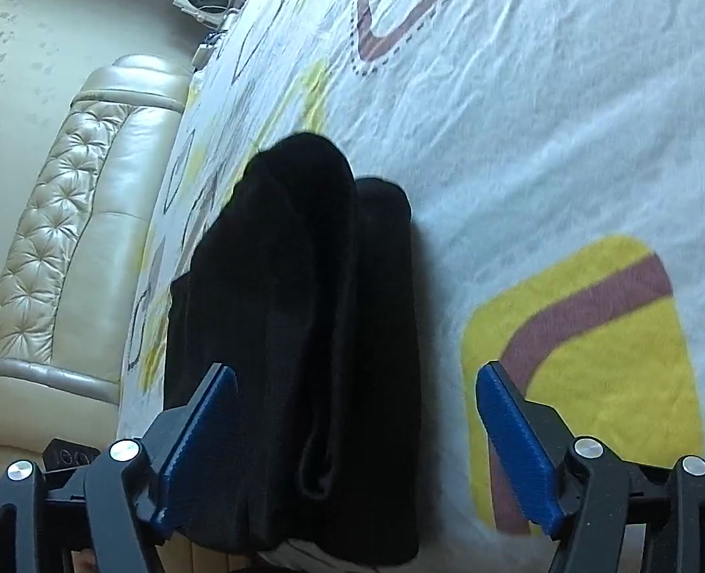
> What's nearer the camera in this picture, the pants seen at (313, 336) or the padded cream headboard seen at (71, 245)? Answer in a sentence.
Comparing the pants seen at (313, 336) and the padded cream headboard seen at (71, 245), the smaller distance from the camera belongs to the pants.
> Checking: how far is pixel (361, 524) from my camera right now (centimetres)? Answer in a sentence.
In this image, the depth of pixel (361, 524) is roughly 13.4 centimetres.
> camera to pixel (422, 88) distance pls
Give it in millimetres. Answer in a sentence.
Pixel (422, 88) has a depth from the camera of 190 millimetres.
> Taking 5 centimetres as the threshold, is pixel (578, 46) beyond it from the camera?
yes
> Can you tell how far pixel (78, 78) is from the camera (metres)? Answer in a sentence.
Pixel (78, 78) lies at roughly 1.584 metres from the camera.
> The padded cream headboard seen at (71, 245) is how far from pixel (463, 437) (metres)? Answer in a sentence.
The actual distance between pixel (463, 437) and the padded cream headboard seen at (71, 245) is close to 1.440 metres.
